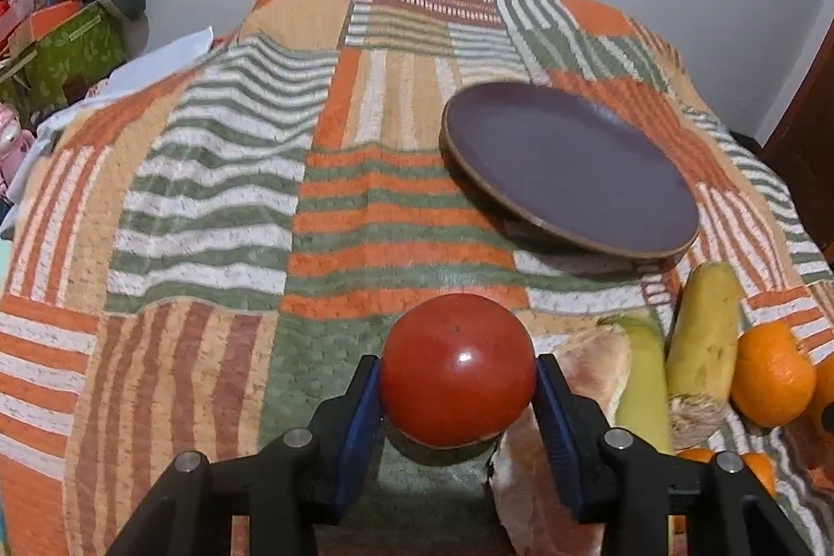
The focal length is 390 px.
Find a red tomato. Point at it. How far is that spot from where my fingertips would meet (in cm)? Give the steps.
Where the fingertips would meet: pixel (460, 367), depth ≈ 13.1 cm
Red tomato: pixel (457, 373), depth ≈ 9.8 cm
Forward = object depth - fingertip depth = 9.8 - 13.1 = -3.3 cm
Right of the fingertips ≈ -0.1 cm
Down from the fingertips ≈ -0.7 cm
Straight-line distance = √(forward² + right² + down²) = √((-3.3)² + (-0.1)² + (-0.7)²) = 3.4 cm
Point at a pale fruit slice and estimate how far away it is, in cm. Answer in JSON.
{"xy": [558, 549], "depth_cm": 8.8}
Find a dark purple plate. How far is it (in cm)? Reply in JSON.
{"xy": [548, 151], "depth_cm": 26.8}
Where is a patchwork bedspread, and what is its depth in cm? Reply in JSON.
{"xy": [233, 231], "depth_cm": 17.9}
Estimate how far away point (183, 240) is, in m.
0.171
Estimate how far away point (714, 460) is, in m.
0.062
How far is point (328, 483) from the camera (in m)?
0.066
